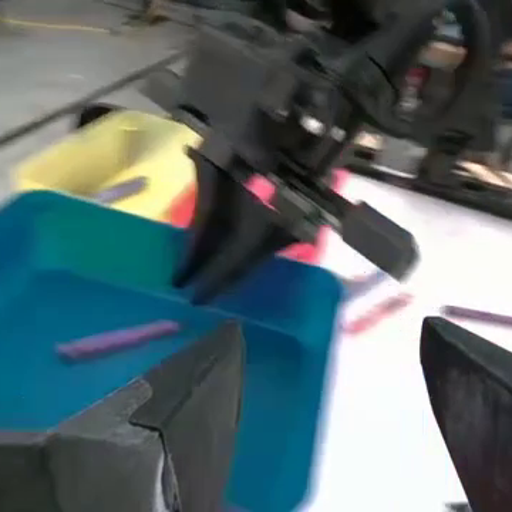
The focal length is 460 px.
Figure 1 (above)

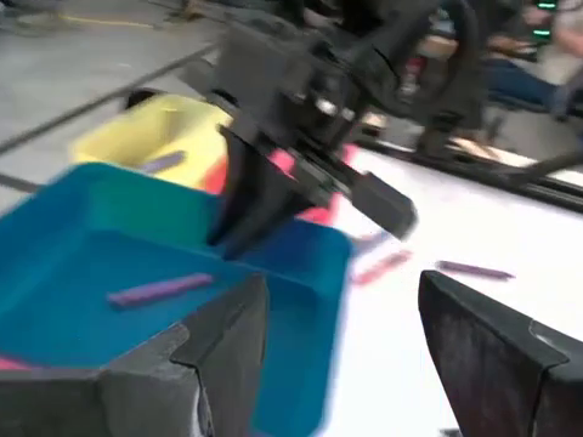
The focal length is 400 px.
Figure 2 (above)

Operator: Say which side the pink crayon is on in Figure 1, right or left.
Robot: left
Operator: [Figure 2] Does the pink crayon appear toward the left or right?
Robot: left
